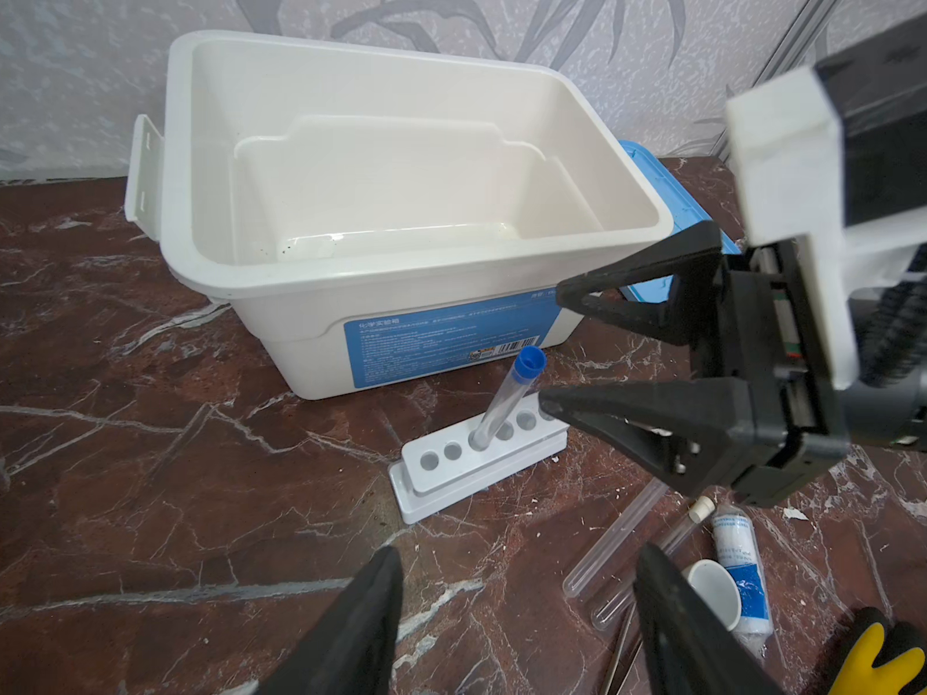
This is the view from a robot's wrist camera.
In this image, is the blue-capped test tube at 528,365 less than 0.27 m from the tips of the fingers?
Yes

